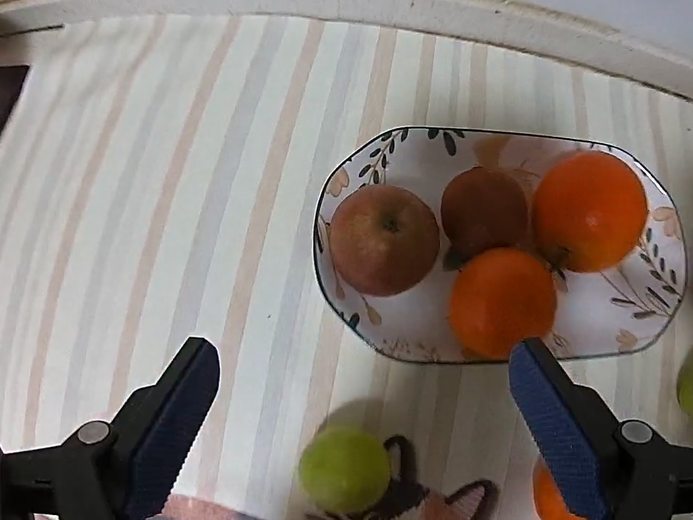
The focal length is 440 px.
1. I'm trying to tell which is farther from the camera, the dark brown fruit at (485, 213) or the green fruit at (345, 468). Format: JSON
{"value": "dark brown fruit"}
2. How far does the smaller orange lie from the point of view of this shot? Report lengths in mm. Format: JSON
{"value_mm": 224}
3. Exceeds 35 millimeters in width: the reddish apple? Format: JSON
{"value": true}
4. How far away from the viewer does the floral oval plate sit? Report lengths in mm. Format: JSON
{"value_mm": 273}
